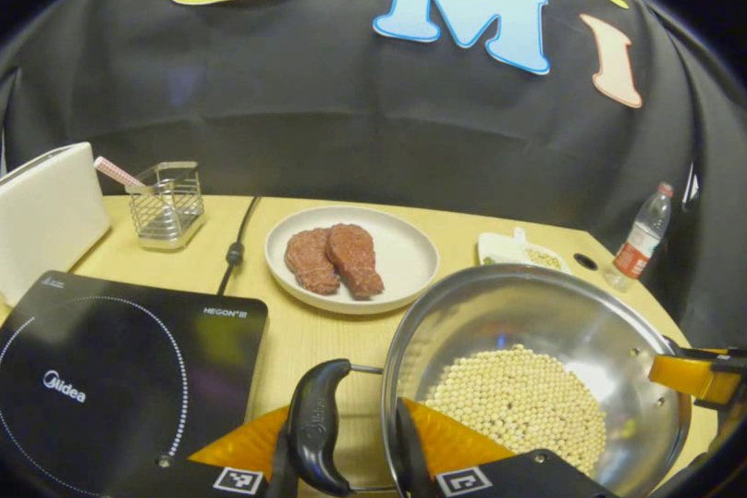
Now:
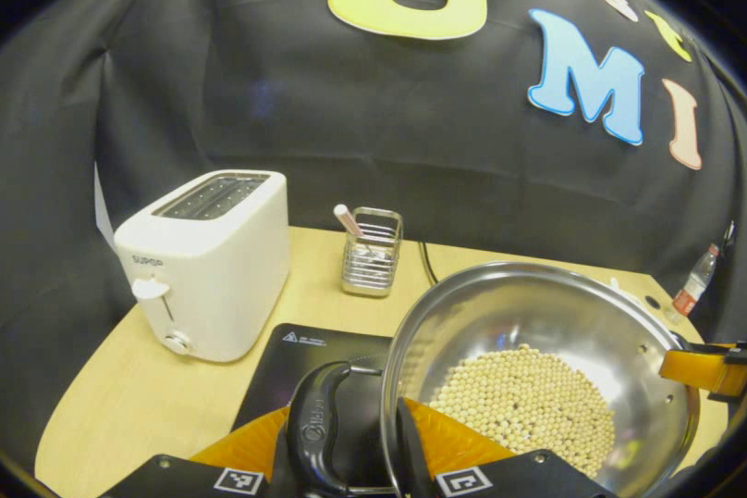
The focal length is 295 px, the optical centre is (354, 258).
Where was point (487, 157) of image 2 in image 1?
[323, 96]
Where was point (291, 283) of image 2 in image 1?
[106, 242]
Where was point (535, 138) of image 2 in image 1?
[390, 70]
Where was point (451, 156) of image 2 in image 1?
[279, 101]
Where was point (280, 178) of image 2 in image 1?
[83, 145]
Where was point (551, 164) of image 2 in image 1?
[413, 95]
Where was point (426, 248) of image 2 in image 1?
[260, 201]
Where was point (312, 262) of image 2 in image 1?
[134, 226]
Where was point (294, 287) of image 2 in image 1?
[105, 249]
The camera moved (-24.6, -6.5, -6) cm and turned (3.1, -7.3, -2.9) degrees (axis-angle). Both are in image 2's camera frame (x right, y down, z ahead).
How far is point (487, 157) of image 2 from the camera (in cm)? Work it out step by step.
Same point in image 1: (323, 96)
Lens distortion: too large to triangulate
Depth ≈ 51.5 cm
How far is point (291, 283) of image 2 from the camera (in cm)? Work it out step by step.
Same point in image 1: (106, 242)
Lens distortion: too large to triangulate
Depth ≈ 45.2 cm
